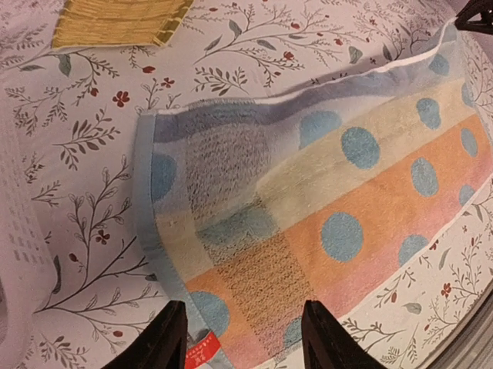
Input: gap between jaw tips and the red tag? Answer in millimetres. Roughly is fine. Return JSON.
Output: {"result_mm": 115}
